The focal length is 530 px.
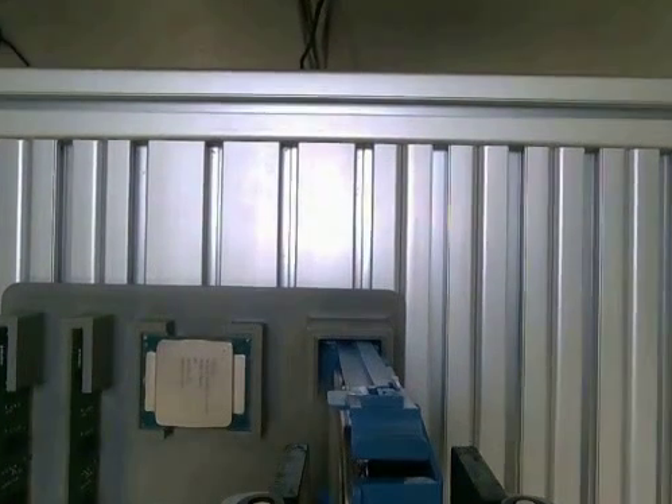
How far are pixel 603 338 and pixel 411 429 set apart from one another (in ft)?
0.654

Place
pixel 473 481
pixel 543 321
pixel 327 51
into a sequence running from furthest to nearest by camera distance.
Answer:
1. pixel 327 51
2. pixel 543 321
3. pixel 473 481

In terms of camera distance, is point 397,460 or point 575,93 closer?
point 397,460

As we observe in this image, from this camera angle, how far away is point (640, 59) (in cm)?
112.6

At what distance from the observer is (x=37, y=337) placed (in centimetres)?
26.0

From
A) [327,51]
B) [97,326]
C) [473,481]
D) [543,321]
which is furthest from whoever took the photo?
[327,51]

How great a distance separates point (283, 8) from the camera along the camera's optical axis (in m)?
1.128

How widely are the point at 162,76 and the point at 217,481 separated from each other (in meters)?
0.210

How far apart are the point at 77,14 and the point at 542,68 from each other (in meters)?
0.997

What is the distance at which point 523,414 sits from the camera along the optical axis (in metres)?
0.272

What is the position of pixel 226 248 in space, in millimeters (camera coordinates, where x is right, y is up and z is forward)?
(-57, 2, 276)

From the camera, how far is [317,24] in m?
1.127

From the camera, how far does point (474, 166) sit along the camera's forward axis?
27.8cm

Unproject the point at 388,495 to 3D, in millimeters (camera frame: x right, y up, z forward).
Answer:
(11, -52, 113)

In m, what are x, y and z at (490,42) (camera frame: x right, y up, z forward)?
(0.331, 0.447, 1.126)

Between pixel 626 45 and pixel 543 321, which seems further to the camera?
pixel 626 45

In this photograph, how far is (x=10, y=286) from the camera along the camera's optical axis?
26.8 centimetres

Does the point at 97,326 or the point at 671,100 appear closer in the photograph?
the point at 97,326

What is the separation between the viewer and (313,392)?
0.869ft

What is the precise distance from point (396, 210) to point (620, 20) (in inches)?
44.85

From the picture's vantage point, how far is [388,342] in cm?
23.5

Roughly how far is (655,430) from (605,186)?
0.425ft

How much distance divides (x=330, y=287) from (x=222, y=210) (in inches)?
2.71
